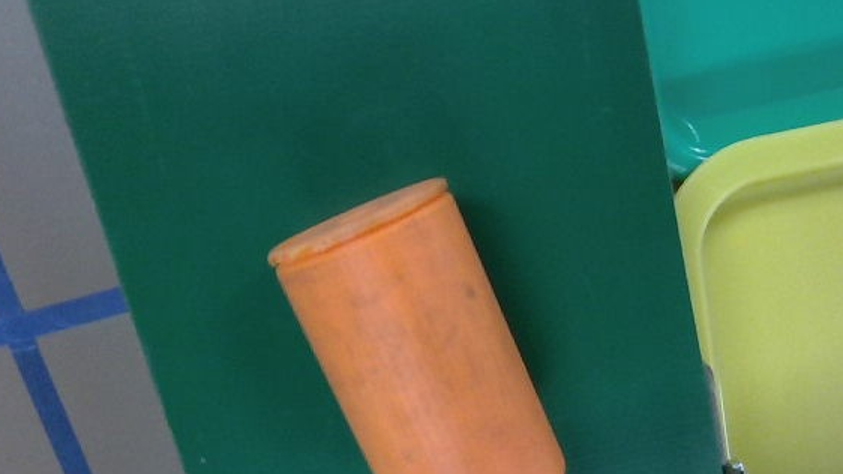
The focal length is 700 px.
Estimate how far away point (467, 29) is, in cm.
17.6
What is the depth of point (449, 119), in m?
0.180
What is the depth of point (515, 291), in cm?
19.0
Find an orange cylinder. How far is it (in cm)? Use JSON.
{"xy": [386, 284], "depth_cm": 14.7}
